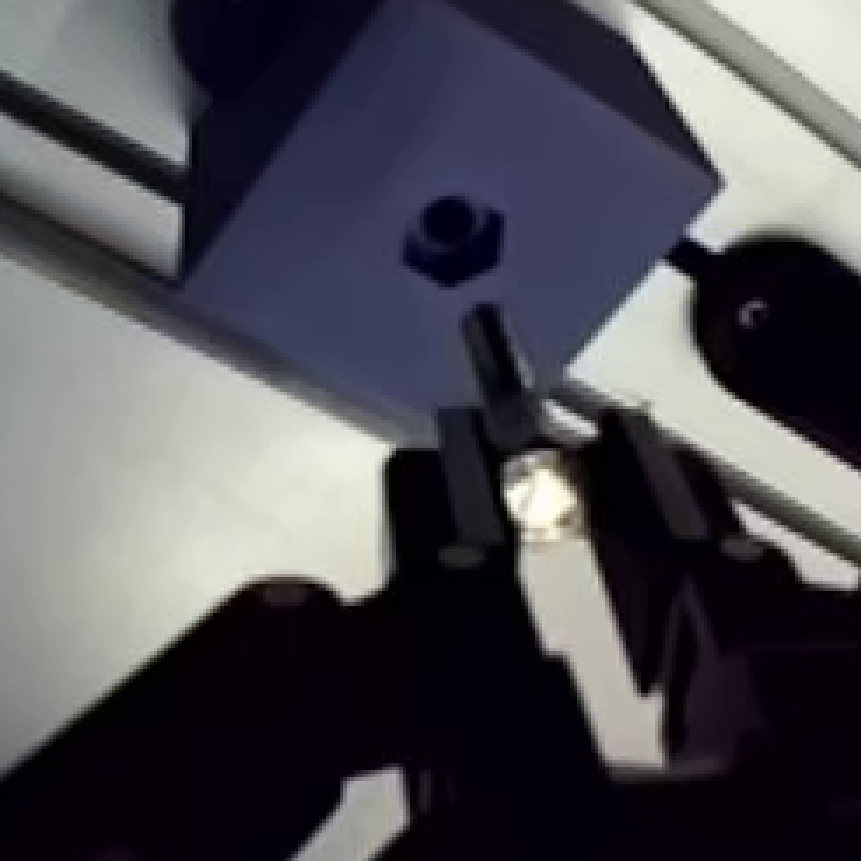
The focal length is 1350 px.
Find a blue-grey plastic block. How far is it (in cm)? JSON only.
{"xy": [414, 82], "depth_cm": 22.8}
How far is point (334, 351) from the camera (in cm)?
25.8
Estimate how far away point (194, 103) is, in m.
0.303
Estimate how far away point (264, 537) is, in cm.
36.6
